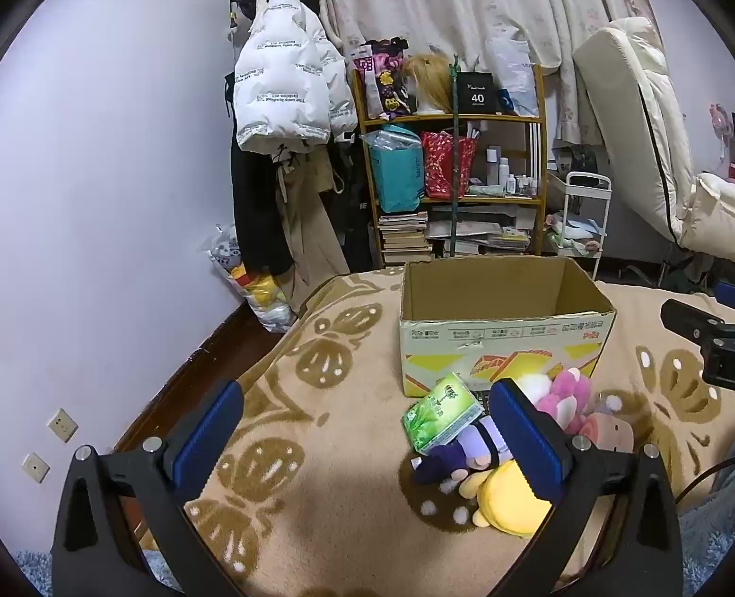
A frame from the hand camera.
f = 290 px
How far back from the lens is the point at (463, 99)?
[A] 80 cm
[B] 138 cm
[C] 46 cm
A
distance from camera to the point at (190, 402)?
[A] 15 cm
[B] 52 cm
[C] 28 cm
[D] 95 cm
D
Can you measure the point at (302, 117) to the point at (540, 300)?
[A] 42 cm
[B] 69 cm
B
Please determine how far apart the point at (504, 139) and the point at (190, 402) are.
[A] 90 cm
[B] 171 cm
B
